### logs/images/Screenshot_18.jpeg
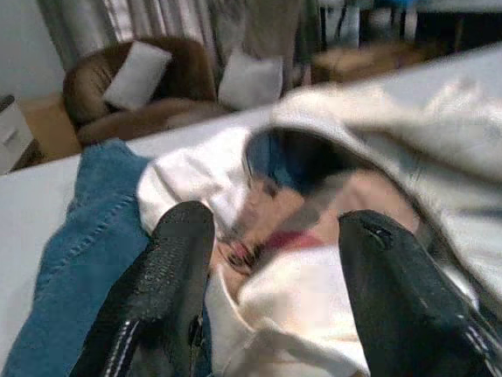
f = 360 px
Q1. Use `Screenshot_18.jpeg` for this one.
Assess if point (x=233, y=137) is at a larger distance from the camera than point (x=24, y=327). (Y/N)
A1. Y

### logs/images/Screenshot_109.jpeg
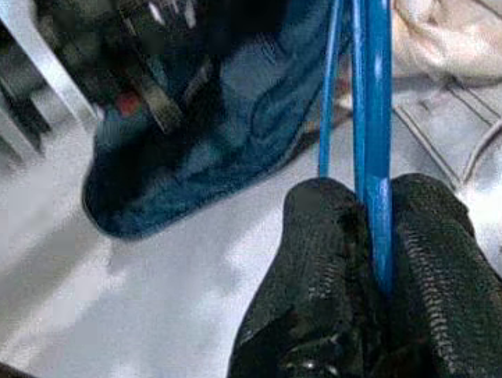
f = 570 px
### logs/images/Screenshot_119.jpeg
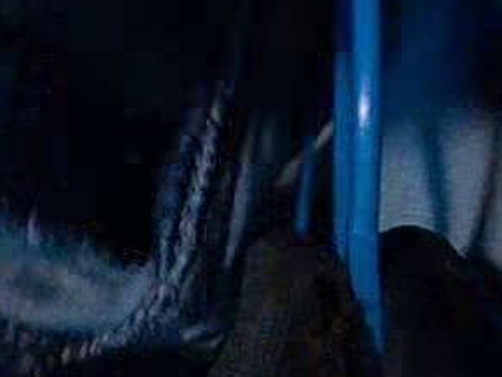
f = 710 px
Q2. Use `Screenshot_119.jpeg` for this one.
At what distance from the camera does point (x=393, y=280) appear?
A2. 0.08 m

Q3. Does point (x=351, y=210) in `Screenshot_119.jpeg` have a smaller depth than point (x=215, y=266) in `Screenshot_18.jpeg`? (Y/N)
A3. Y

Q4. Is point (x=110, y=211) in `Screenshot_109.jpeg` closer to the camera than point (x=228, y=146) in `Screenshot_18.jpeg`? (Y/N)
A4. N

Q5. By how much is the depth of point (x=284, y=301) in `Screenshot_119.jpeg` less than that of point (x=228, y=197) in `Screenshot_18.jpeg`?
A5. 0.18 m

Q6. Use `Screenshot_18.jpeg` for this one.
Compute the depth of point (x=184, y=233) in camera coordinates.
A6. 0.08 m

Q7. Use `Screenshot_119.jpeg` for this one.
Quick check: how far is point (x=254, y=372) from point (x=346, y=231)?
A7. 0.02 m

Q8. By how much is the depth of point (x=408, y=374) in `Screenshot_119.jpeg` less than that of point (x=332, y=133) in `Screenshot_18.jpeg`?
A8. 0.16 m

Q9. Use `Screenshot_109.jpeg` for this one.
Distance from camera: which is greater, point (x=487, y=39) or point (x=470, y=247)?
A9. Point (x=487, y=39)

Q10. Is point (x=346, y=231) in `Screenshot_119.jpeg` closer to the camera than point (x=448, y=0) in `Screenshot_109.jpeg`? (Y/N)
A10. Y

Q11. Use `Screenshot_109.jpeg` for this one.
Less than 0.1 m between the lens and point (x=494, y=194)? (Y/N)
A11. N

